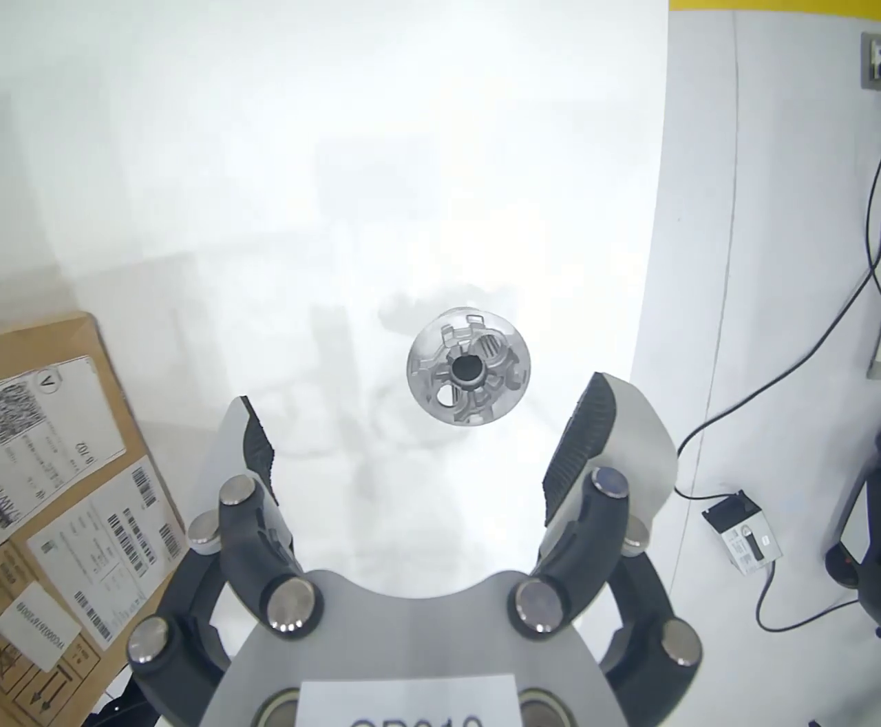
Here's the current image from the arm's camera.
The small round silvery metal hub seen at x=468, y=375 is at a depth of 0.150 m.
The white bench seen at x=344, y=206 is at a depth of 0.185 m.
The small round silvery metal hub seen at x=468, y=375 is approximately 0.055 m in width.
